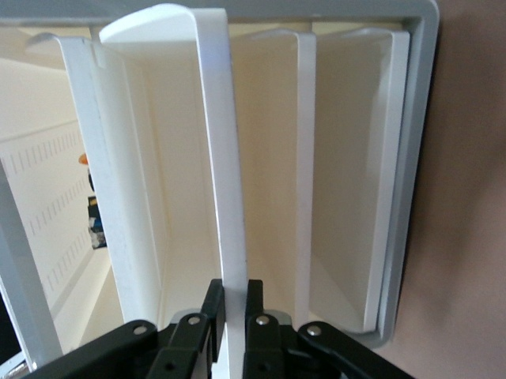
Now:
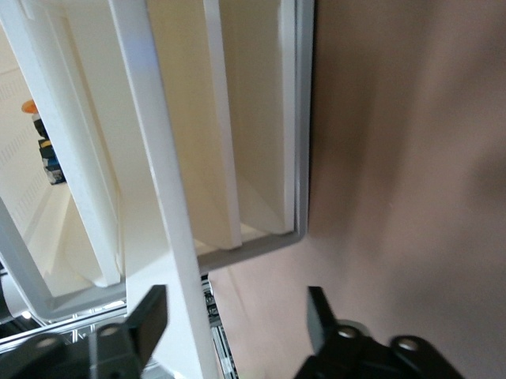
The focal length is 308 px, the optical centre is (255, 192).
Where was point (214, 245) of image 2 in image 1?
hidden
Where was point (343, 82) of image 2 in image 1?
[478, 153]
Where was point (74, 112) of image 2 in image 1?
[130, 169]
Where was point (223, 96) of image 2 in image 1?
[308, 162]
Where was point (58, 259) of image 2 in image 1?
[86, 336]
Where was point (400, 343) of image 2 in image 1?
on the gripper
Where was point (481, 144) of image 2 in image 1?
out of view
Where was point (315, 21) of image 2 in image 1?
[431, 77]
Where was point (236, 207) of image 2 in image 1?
[307, 298]
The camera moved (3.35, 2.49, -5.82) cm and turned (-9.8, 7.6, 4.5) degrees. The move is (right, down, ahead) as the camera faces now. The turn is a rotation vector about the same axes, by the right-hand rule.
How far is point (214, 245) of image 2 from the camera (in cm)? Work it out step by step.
Same point in image 1: hidden, so can't triangulate
Estimated depth ≈ 36.0 cm
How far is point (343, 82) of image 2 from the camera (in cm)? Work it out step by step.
Same point in image 1: (478, 153)
Lens distortion: small
Without the rotation = (478, 153) rotated by (9.8, -7.6, -4.5) degrees = (423, 88)
Disparity in x = 423 − 343 = 80 px
Pixels from centre = 423 − 255 = 168 px
Depth = (focal length × move right − pixels from centre × move ahead) / disparity = (308 × 3.35 − 168 × (-5.82)) / 80 = (1031.8 − (-977.76)) / 80 = 2009.56 / 80 = 25.1 cm
